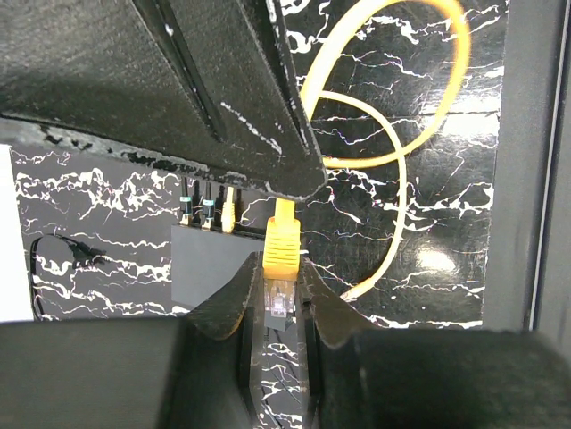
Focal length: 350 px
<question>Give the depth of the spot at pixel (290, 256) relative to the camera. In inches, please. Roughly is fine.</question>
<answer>Looks like 5 inches.</answer>
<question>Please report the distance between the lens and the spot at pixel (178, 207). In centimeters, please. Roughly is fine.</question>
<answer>45 centimeters from the camera.</answer>
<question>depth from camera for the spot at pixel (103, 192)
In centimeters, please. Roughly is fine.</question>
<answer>I'd estimate 50 centimeters.</answer>
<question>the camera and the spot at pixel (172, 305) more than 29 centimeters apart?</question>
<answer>yes</answer>
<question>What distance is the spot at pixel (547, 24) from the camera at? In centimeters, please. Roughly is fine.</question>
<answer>The camera is 28 centimeters from the spot at pixel (547, 24).</answer>
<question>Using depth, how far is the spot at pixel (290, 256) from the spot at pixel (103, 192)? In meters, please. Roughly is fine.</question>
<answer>It comes to 0.47 meters.</answer>
